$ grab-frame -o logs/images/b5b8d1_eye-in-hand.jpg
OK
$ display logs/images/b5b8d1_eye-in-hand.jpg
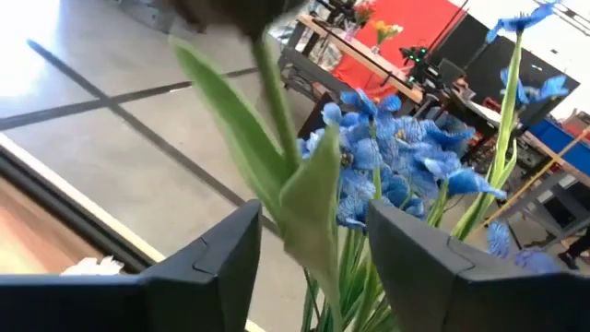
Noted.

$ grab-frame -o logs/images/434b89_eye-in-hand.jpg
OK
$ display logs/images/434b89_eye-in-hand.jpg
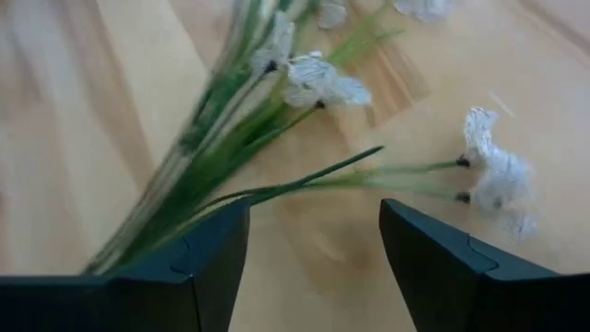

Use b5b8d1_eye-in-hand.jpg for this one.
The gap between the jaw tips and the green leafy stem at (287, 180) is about 18 millimeters.
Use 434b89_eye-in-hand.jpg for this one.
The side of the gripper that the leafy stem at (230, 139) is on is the left.
